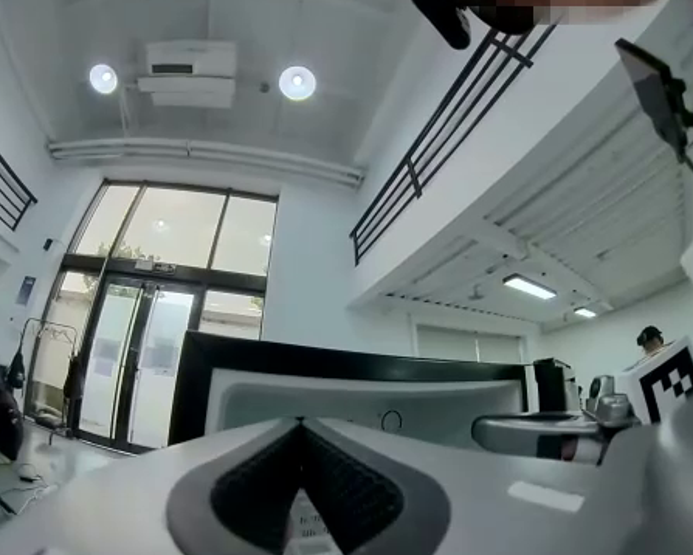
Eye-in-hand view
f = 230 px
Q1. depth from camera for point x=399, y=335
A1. 3.46 m

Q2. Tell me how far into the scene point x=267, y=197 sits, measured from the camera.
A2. 3.87 m

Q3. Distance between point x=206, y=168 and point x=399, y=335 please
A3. 4.06 m

